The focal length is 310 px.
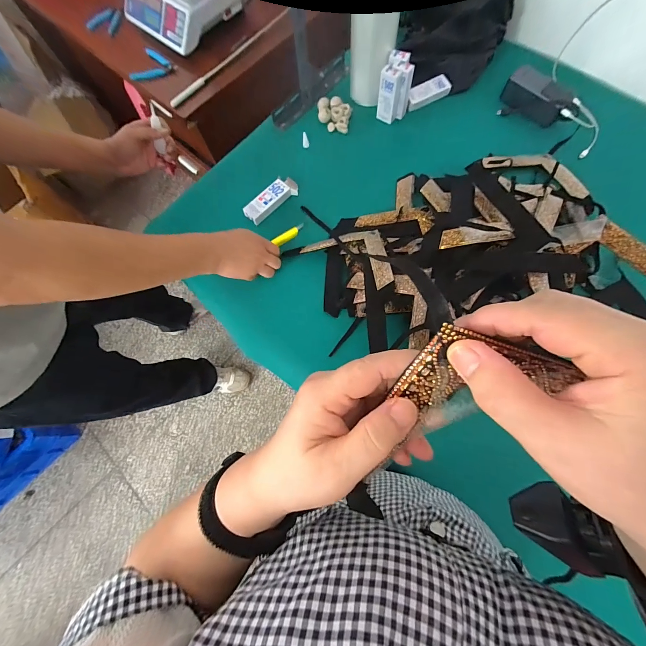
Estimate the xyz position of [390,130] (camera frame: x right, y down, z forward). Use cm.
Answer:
(14.8, -41.9, 66.9)

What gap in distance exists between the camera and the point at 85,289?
34.9cm

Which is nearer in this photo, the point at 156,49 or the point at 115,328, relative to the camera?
the point at 156,49

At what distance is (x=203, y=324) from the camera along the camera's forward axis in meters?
1.317

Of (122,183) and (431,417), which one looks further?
(122,183)

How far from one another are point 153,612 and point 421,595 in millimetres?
169

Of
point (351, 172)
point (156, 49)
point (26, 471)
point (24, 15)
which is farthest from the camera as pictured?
point (24, 15)

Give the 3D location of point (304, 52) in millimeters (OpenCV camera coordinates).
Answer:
(-38, -547, 621)

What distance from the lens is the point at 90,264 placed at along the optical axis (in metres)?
0.344

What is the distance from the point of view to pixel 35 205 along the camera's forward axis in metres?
1.054

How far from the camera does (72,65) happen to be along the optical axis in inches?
56.30

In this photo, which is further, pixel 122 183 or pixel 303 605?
pixel 122 183

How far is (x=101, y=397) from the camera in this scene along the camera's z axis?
78.4 centimetres

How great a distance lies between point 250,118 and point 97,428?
1274mm

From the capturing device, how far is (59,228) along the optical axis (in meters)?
0.307

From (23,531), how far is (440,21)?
199.7 cm

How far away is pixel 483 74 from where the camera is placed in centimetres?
68.5

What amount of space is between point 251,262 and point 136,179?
4.635 feet

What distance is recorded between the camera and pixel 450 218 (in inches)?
20.06

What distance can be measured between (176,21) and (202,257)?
2.344 ft

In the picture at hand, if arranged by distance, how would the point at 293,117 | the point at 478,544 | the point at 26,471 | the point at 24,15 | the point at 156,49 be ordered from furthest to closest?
the point at 24,15 > the point at 26,471 > the point at 156,49 > the point at 293,117 > the point at 478,544

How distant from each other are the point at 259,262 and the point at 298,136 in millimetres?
361

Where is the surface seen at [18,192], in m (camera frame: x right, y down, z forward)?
(-1.021, -0.439, 1.028)
